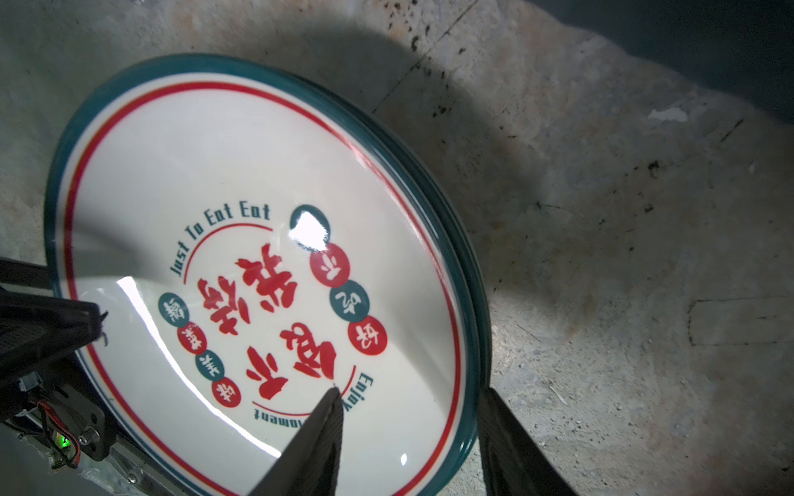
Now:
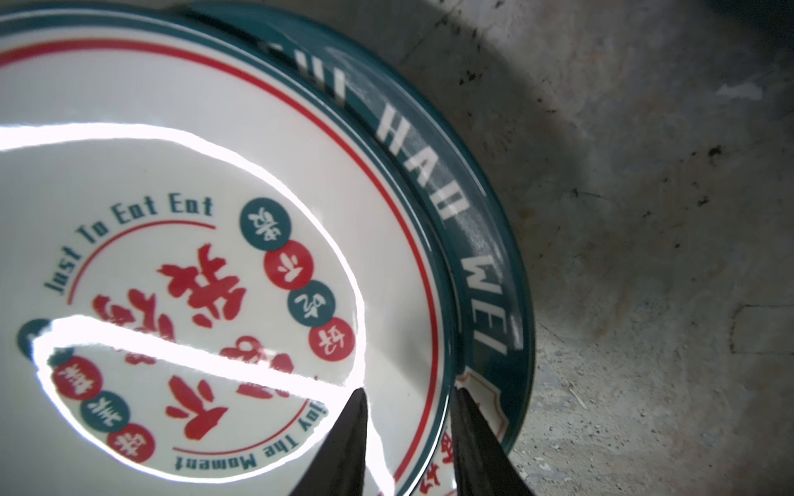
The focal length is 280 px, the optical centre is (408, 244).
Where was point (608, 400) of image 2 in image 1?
[585, 395]
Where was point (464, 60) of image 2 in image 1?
[436, 97]
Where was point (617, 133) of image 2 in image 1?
[569, 153]
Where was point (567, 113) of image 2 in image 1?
[525, 137]
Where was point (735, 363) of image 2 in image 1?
[695, 355]
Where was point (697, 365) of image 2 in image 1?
[662, 358]
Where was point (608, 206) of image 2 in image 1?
[567, 216]
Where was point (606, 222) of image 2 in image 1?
[567, 230]
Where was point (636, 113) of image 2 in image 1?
[583, 135]
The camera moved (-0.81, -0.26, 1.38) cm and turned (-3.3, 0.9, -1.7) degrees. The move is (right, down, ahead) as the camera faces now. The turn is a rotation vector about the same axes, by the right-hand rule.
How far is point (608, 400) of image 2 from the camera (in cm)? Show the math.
In image 1: (585, 395)
Lens distortion: small, but non-square pixels can throw off triangulation
Estimated depth ≈ 12.0 cm
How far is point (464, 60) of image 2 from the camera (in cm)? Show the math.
In image 1: (436, 97)
Lens distortion: small, but non-square pixels can throw off triangulation
Estimated depth ≈ 9.7 cm
